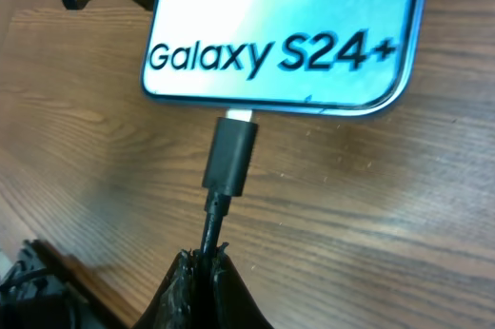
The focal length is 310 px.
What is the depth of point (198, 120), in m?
0.332
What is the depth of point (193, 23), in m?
0.091
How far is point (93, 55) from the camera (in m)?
0.473
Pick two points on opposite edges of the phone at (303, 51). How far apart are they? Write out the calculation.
True size ≈ 7.3 cm
Endpoints: (146, 51), (415, 51)
Size in pixels = 415 - 146 = 269 px
